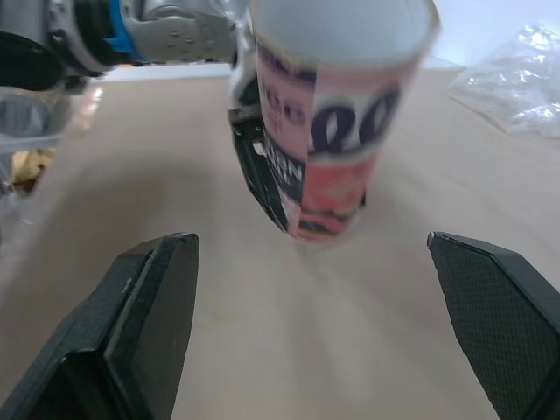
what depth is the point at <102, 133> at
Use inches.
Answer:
15.4
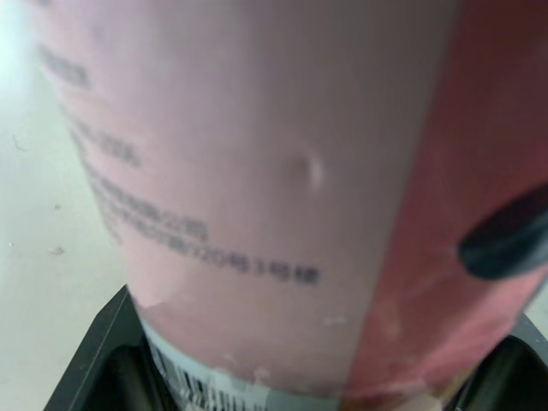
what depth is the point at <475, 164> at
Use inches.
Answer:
1.9
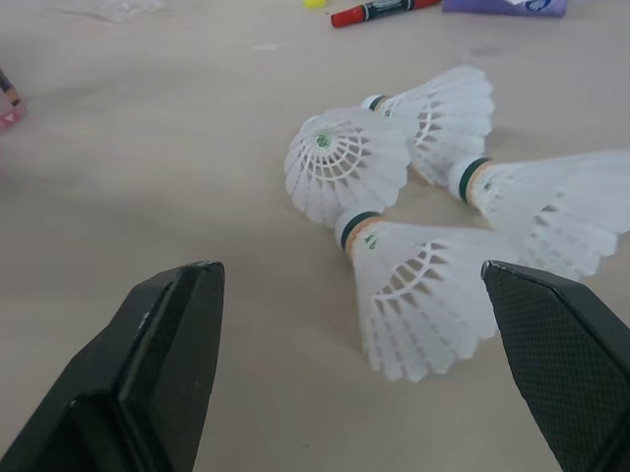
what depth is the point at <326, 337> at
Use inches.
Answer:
6.0
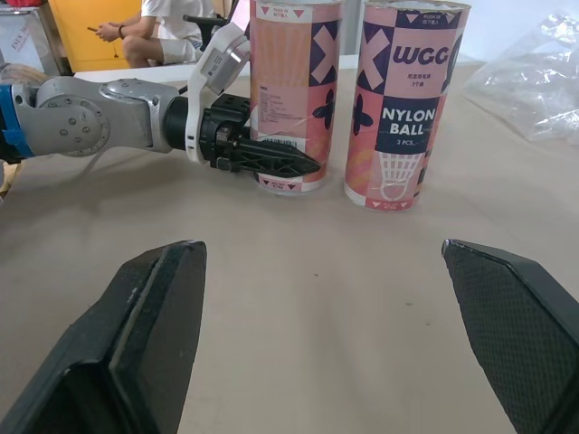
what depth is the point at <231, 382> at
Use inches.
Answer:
6.7
